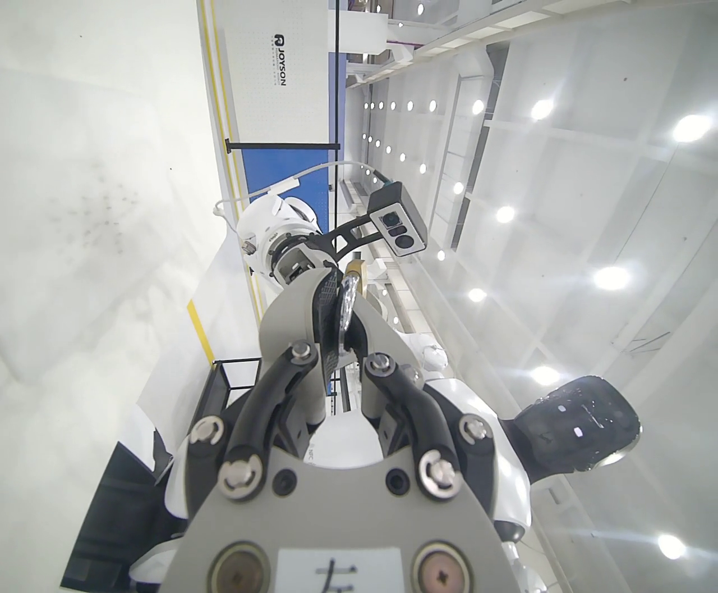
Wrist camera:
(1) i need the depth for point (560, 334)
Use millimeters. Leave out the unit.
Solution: 3636
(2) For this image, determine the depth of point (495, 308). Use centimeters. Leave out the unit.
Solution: 462.5
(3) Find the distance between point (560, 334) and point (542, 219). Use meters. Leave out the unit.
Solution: 1.640
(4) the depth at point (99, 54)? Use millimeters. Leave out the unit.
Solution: 230
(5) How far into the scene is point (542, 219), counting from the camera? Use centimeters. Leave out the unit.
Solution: 369.3
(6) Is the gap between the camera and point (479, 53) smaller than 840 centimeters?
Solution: Yes
